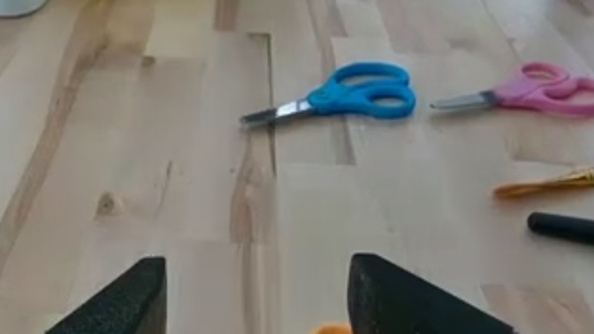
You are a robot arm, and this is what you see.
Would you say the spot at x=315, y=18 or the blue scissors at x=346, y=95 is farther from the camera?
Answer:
spot at x=315, y=18
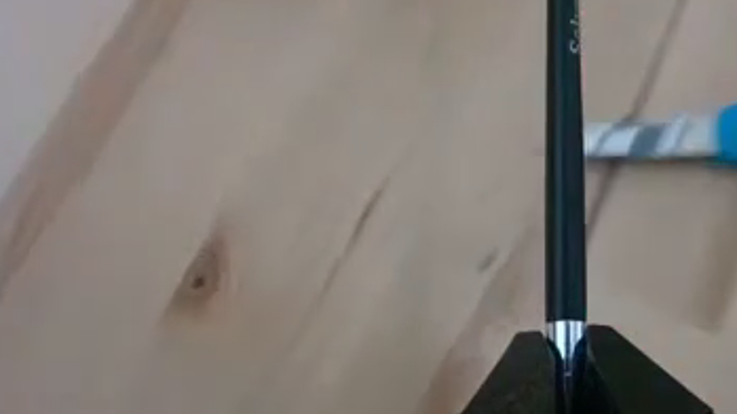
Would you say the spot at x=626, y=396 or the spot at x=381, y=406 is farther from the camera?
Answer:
spot at x=381, y=406
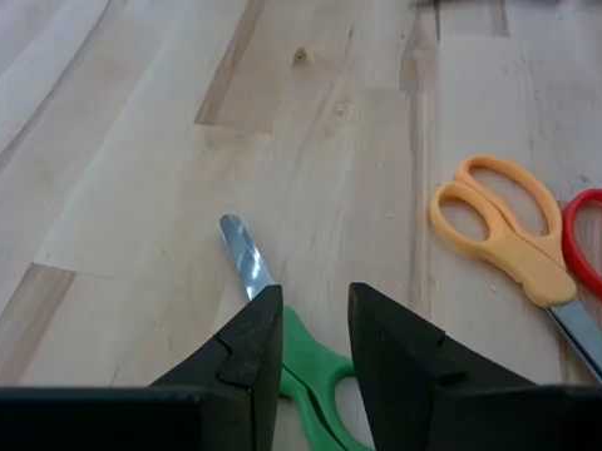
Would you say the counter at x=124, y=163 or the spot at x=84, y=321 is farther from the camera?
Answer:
counter at x=124, y=163
